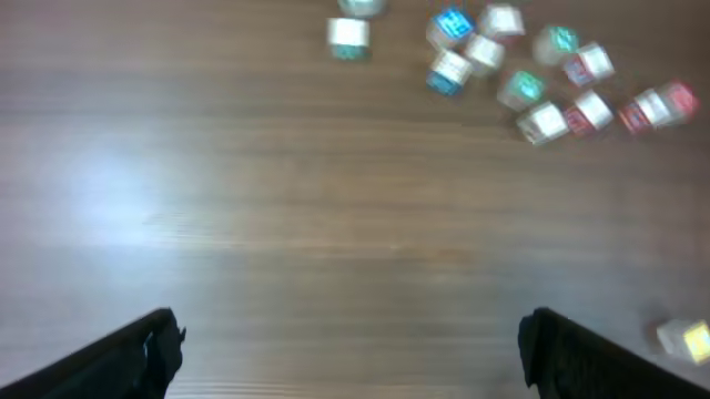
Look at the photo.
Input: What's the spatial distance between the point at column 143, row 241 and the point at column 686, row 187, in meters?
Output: approx 0.62 meters
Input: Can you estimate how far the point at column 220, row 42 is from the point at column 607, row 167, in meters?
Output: They're about 0.47 meters apart.
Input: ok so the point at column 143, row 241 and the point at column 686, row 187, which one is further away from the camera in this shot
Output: The point at column 686, row 187, by depth.
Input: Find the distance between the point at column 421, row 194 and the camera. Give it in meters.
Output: Approximately 0.39 meters.
